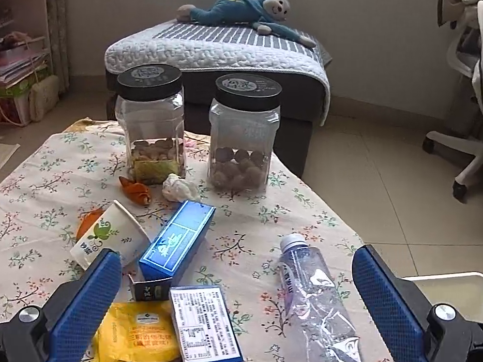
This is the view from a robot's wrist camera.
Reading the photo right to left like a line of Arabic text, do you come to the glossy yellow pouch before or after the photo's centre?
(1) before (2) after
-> 2
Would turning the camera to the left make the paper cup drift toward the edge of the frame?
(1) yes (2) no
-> 2
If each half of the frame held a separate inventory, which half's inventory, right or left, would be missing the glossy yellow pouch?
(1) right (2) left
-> 1
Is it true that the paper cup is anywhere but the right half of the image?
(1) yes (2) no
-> 1
